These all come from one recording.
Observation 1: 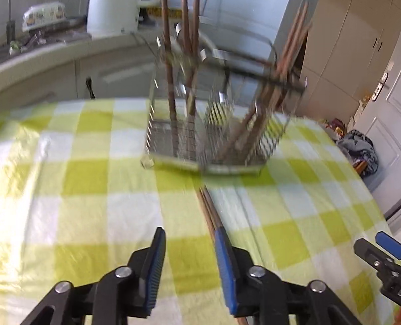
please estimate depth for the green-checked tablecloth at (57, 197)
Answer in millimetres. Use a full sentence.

The estimated depth of the green-checked tablecloth at (57, 197) from the camera is 188 mm.

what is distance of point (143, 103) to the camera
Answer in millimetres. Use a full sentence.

In camera coordinates, point (143, 103) has a depth of 359 mm.

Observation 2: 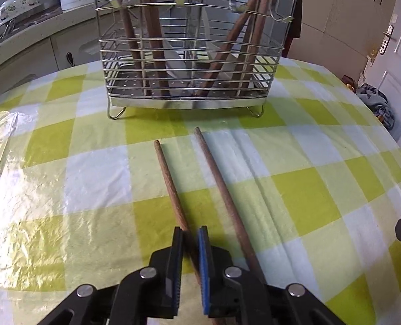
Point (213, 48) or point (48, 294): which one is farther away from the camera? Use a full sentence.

For point (213, 48) versus point (48, 294), the deeper object is point (213, 48).

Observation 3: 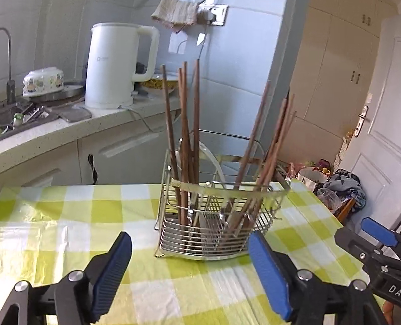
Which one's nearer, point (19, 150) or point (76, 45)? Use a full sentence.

Between point (19, 150) and point (76, 45), the lens is nearest to point (19, 150).

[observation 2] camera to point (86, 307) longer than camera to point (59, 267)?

no

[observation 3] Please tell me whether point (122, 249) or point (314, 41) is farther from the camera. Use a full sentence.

For point (122, 249) versus point (314, 41), the deeper object is point (314, 41).

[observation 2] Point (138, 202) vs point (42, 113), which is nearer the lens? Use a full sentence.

Between point (138, 202) and point (42, 113), the lens is nearest to point (138, 202).

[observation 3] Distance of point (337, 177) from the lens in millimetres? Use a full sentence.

Point (337, 177) lies at roughly 1293 mm from the camera.

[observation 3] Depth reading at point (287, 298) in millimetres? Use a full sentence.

In camera coordinates, point (287, 298) has a depth of 64 mm.

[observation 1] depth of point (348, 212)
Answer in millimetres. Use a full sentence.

The range from the camera to point (348, 212) is 292 mm.

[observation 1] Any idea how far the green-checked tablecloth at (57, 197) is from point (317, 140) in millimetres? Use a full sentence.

The distance of the green-checked tablecloth at (57, 197) from point (317, 140) is about 523 mm.

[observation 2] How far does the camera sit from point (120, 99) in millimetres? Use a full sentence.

The estimated depth of point (120, 99) from the camera is 170 mm.

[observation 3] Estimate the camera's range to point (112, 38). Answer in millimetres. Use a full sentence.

The estimated depth of point (112, 38) from the camera is 436 mm.

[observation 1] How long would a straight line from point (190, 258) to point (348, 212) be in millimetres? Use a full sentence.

The segment joining point (190, 258) and point (348, 212) has a length of 298 mm.

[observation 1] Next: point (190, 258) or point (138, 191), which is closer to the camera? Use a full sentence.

Between point (190, 258) and point (138, 191), the lens is nearest to point (190, 258).

